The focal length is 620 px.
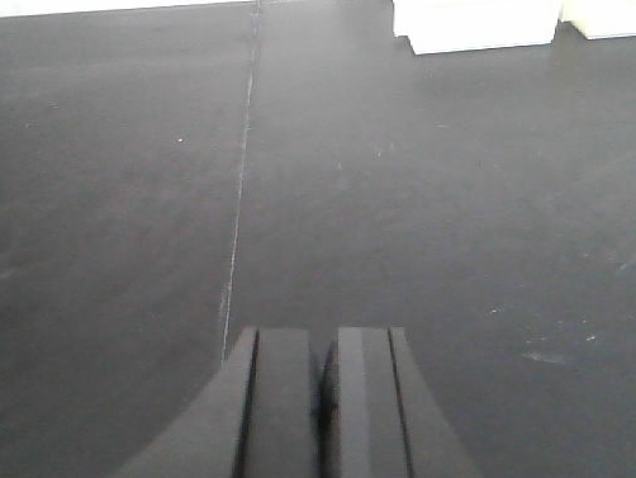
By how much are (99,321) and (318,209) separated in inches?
5.60

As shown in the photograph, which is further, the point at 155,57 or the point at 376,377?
the point at 155,57

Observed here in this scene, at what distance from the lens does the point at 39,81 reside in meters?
0.567

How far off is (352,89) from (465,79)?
0.095 metres

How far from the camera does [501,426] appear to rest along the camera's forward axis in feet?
0.842

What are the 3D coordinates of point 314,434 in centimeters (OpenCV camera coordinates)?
(0.0, 2.7, 8.7)

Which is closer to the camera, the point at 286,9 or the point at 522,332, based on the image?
the point at 522,332

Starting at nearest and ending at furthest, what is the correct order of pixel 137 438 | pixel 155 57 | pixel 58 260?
1. pixel 137 438
2. pixel 58 260
3. pixel 155 57

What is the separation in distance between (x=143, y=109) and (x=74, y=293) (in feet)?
0.734

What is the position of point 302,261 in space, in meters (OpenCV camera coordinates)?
(-0.009, 0.013, 0.347)

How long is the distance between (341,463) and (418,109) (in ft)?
1.409

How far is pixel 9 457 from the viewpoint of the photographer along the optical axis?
0.850 ft

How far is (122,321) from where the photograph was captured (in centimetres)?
31.8

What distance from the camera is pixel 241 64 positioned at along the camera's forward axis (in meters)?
0.581

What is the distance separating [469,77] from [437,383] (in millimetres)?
323

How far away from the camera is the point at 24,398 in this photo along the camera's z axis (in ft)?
0.926

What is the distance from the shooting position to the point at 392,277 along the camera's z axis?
33.2 cm

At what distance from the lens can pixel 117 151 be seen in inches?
18.14

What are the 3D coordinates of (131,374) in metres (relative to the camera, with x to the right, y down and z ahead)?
(-0.085, 0.062, 0.291)

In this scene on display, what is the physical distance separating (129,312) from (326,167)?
168 mm

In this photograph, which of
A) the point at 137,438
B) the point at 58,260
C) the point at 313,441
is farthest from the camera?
the point at 58,260

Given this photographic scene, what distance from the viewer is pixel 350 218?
377 mm

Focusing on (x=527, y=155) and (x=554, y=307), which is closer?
(x=554, y=307)
